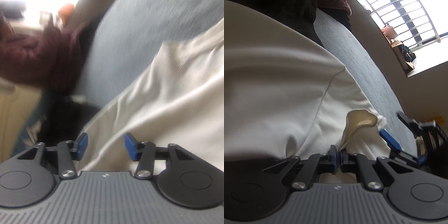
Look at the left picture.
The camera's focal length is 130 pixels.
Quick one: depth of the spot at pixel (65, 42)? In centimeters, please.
The camera is 55.8 cm from the spot at pixel (65, 42).

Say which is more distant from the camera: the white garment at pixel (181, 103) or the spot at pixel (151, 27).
It would be the spot at pixel (151, 27).

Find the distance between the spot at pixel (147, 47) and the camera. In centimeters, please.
19.3 cm.

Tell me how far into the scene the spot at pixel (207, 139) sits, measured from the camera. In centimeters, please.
9.5 cm or so.

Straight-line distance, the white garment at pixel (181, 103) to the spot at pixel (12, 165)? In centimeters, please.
It's about 15.6 cm.

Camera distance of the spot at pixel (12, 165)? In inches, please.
Its depth is about 2.0 in.

